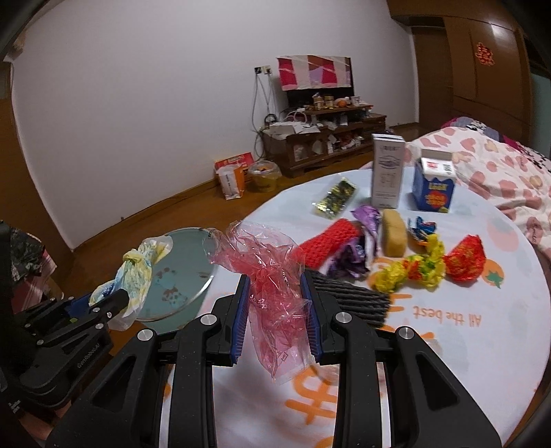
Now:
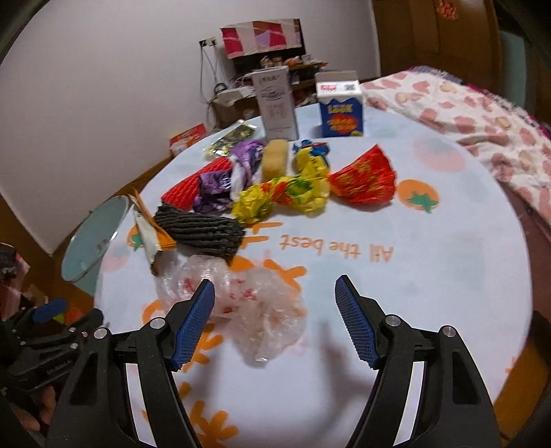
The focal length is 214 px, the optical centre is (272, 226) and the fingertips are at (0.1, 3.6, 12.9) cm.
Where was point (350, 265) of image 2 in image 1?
[459, 330]
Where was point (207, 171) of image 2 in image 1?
[340, 235]
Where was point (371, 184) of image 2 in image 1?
[470, 266]
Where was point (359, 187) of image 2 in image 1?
[463, 268]
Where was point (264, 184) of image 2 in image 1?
[404, 262]
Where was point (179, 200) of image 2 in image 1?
[314, 261]
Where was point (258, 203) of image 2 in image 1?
[399, 278]
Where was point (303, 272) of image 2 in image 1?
[432, 336]
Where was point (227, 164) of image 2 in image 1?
[356, 231]
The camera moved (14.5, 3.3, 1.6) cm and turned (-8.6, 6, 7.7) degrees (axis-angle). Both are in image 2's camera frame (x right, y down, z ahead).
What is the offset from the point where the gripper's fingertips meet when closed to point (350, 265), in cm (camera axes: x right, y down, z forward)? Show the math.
In image 1: (459, 330)
Lens distortion: too large to triangulate
Depth ≈ 17.0 cm
Right of the camera ≈ 6.6 cm
Down from the camera ≈ 3.3 cm
Offset = (right, down, depth) - fingertips = (6.6, 3.3, 17.0) - (0.1, 3.6, 12.9) = (6.5, -0.3, 4.1) cm
Between the fingers? no
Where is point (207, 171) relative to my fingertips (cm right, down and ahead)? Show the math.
In image 1: (340, 235)
Lens distortion: small
Without the rotation = (340, 235) rotated by (8.6, -6, -7.7) degrees = (315, 195)
Disparity in x = 315 - 207 = 108 px
Pixels from centre = 315 - 272 = 43 px
Depth = (focal length * move right - pixels from centre * move ahead) / disparity = (214 * 14.5 - 43 * 1.6) / 108 = (3103 - 68.8) / 108 = 3034.2 / 108 = 28.1 cm
Right of the camera ≈ -9.1 cm
Down from the camera ≈ -7.7 cm
Offset = (right, down, depth) - fingertips = (-9.1, -7.7, 28.1) - (0.1, 3.6, 12.9) = (-9.2, -11.3, 15.2) cm
Between the fingers? no
